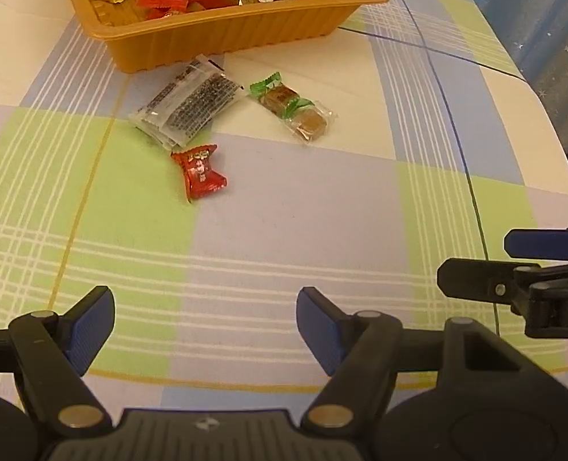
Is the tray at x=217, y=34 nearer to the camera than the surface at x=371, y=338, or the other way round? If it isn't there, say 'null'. the surface at x=371, y=338
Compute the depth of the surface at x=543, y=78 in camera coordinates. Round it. approximately 43 inches
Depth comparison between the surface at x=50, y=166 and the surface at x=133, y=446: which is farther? the surface at x=50, y=166
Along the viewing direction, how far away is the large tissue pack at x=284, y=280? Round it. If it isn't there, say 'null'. null
